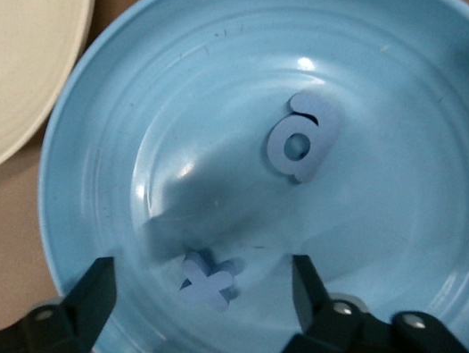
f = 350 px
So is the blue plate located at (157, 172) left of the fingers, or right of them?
The side of the gripper that the blue plate located at (157, 172) is on is the left.
